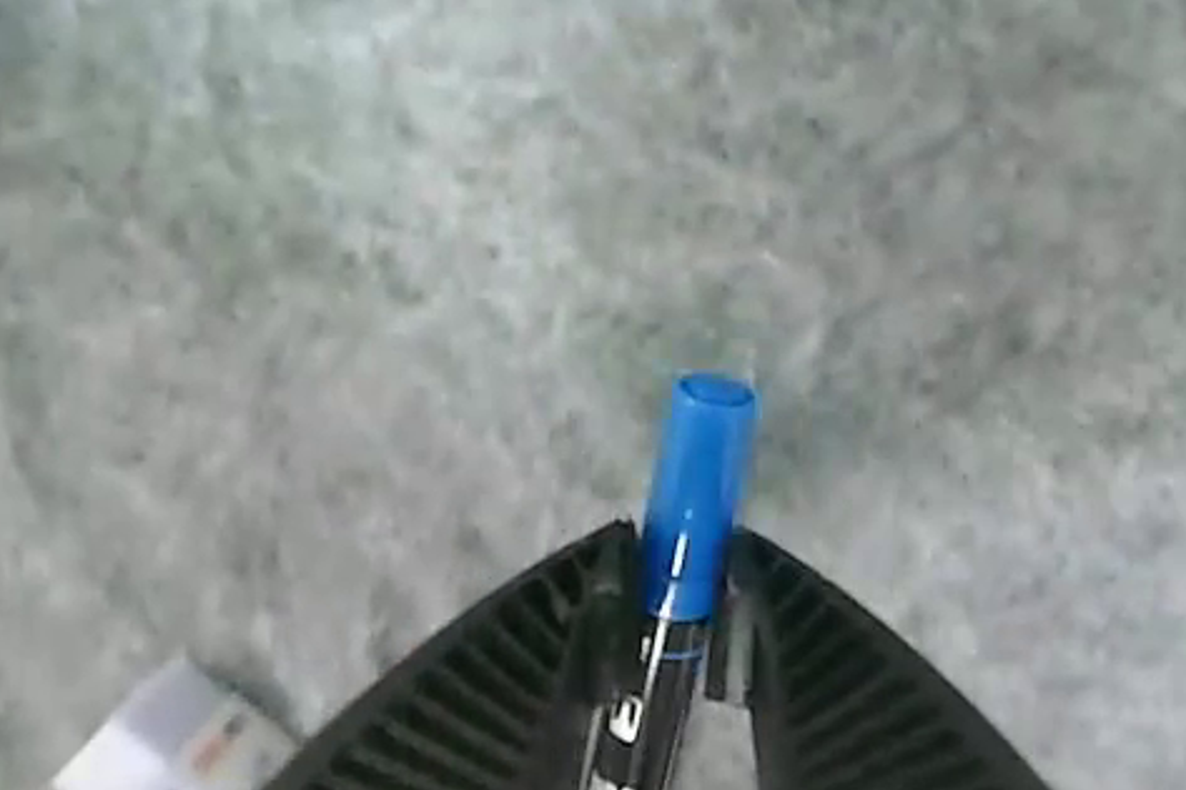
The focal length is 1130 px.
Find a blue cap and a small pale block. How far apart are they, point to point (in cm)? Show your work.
Blue cap: at (695, 452), depth ≈ 11.6 cm
Small pale block: at (179, 763), depth ≈ 13.8 cm
Gap in the image plane ≈ 7.5 cm
Depth gap = 13.8 - 11.6 = 2.2 cm
Total distance = sqrt(gap in the image plane^2 + depth gap^2) = sqrt(7.5^2 + 2.2^2) = 7.8 cm
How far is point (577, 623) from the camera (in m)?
0.111
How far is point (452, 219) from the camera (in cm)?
12.5
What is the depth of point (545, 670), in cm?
10.4
